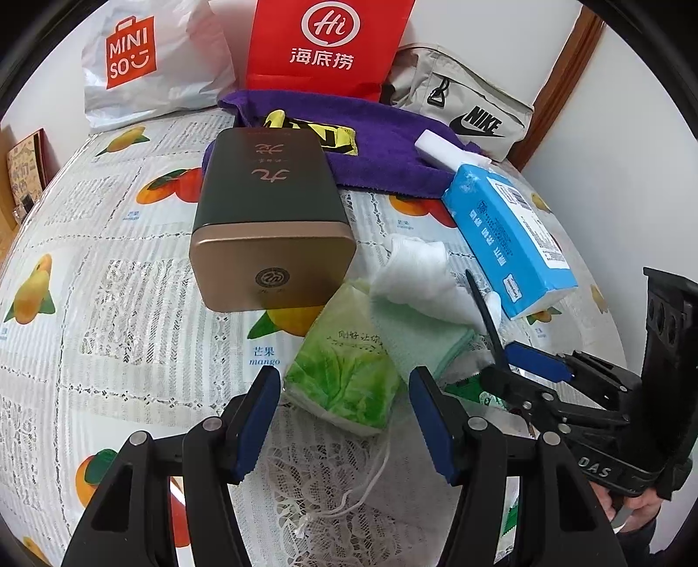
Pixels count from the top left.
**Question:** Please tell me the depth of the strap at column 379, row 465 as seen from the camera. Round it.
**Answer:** It's about 13 cm away.

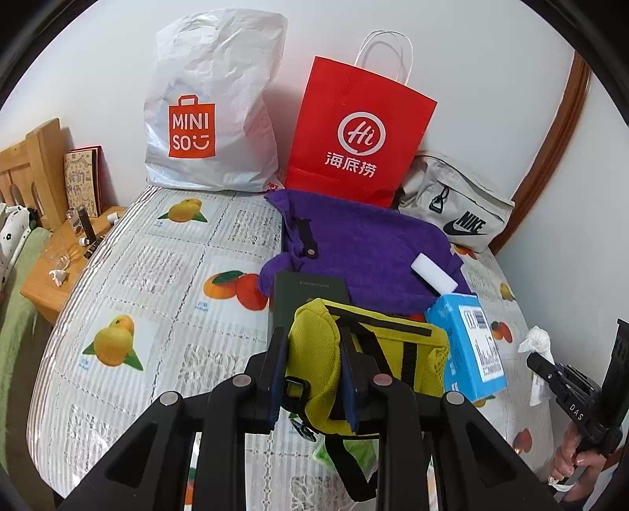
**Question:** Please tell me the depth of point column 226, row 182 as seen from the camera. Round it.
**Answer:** It's about 37 cm away.

